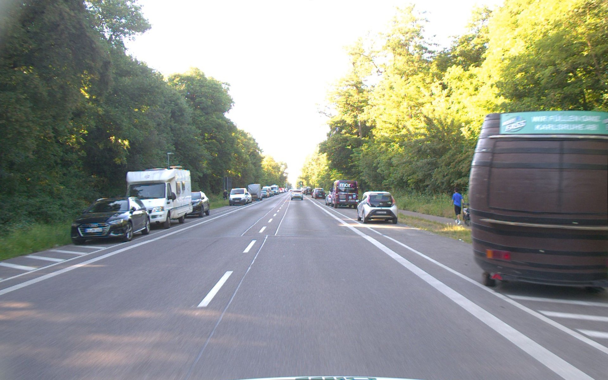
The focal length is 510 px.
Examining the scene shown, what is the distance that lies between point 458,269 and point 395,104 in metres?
39.7

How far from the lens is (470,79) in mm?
42494

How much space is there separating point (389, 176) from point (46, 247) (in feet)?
129

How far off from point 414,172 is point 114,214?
28105 millimetres

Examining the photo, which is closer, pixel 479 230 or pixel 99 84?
pixel 479 230

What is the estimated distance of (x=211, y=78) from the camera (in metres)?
77.1

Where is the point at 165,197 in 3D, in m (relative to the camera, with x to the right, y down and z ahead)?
(-6.45, 0.47, 23.03)

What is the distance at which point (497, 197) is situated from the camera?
7792mm

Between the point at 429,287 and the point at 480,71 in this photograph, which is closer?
the point at 429,287

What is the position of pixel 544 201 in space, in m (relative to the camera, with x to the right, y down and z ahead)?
(3.39, 0.20, 7.35)

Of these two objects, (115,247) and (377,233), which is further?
(377,233)

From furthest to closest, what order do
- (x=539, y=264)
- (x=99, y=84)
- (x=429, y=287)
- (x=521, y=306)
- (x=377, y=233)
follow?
(x=99, y=84) > (x=377, y=233) > (x=429, y=287) > (x=539, y=264) > (x=521, y=306)

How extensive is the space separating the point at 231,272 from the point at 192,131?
56.9 meters

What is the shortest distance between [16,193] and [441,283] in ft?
71.4

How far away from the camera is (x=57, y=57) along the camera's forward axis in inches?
702

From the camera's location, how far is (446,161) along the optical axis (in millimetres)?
34143

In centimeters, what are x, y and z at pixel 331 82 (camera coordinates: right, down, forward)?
(341, -1530, 7845)

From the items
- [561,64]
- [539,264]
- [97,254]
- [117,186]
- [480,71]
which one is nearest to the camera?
[539,264]

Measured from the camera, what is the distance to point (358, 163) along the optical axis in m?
67.9

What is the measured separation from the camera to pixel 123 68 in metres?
31.5

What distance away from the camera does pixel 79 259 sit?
12440mm

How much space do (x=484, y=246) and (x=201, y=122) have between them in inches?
2618

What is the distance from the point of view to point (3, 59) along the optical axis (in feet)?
55.7
